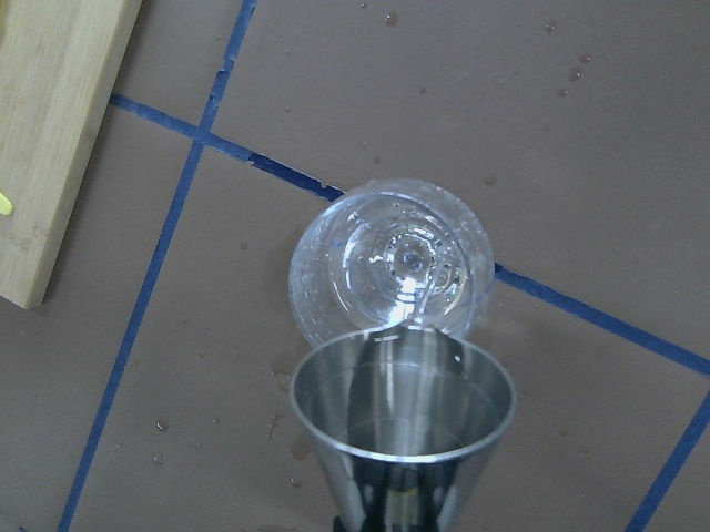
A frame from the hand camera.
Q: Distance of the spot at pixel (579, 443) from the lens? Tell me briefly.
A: 35.3 centimetres or so.
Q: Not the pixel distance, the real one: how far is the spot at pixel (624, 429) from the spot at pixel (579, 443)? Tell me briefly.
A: Roughly 3.0 centimetres in a straight line.
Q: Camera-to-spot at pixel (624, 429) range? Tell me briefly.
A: Its depth is about 34.6 centimetres.
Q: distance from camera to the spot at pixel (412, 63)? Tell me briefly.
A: The camera is 35.2 centimetres from the spot at pixel (412, 63).
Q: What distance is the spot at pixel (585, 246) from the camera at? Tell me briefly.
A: The depth is 33.9 centimetres.
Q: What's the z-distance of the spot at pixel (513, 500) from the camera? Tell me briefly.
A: Maybe 36.8 centimetres.
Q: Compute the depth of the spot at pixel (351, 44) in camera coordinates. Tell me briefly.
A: It's roughly 35.9 centimetres from the lens.
